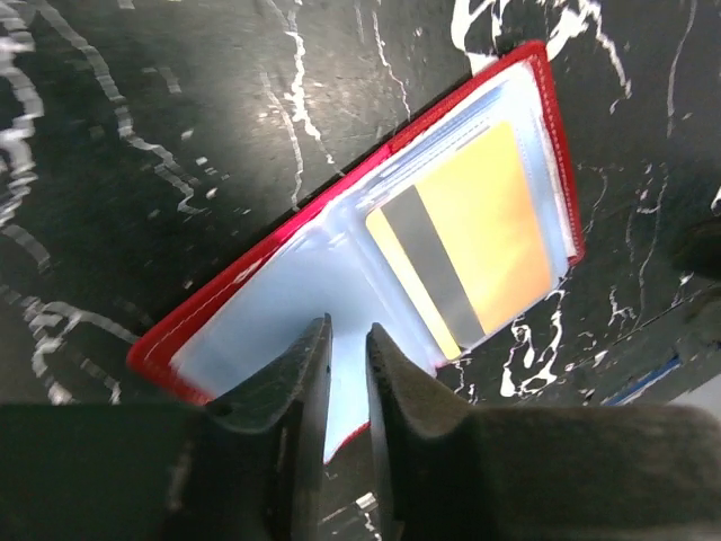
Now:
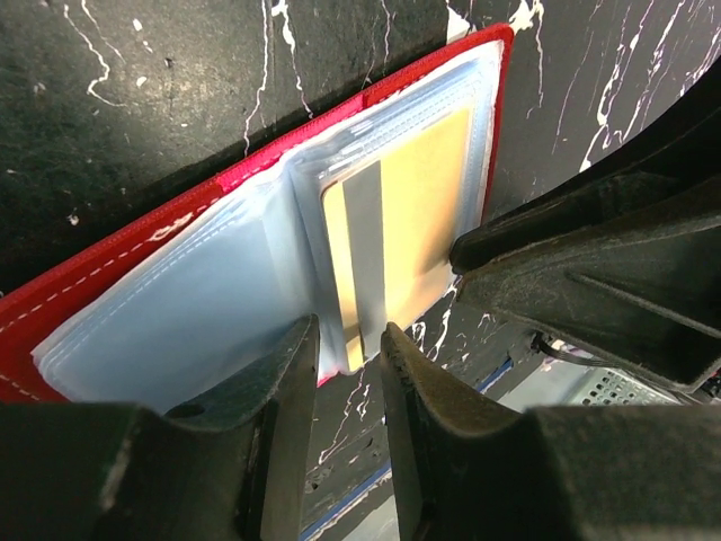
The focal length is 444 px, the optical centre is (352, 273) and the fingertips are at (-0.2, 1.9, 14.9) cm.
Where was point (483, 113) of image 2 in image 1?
[530, 125]
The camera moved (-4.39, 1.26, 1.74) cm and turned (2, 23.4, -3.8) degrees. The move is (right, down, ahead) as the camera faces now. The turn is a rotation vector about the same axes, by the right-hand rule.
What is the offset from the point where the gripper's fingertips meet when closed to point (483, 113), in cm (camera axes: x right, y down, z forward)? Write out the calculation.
Same point in image 1: (530, 125)
Lens distortion: small
With the camera's turn undone = (530, 125) rotated by (-2, -23.4, 3.8) degrees = (347, 158)
Disparity in x = 347 - 483 = -136 px
Pixels from centre = 347 - 352 = -5 px
Depth = (focal length × move right - pixels from centre × move ahead) / disparity = (444 × (-4.39) - (-5) × 1.74) / (-136) = (-1949.16 - (-8.7)) / (-136) = -1940.46 / (-136) = 14.3 cm
Right of the camera = (x - centre x) × depth / focal length = (483 - 352) × 14.3 / 444 = 4.2 cm
Down from the camera = (y - centre y) × depth / focal length = (113 - 273) × 14.3 / 444 = -5.2 cm
Offset = (right, down, depth) - fingertips = (4.2, -5.2, 14.3) - (-0.2, 1.9, 14.9) = (4.4, -7.1, -0.6) cm
Is that point where the fingertips would close? no
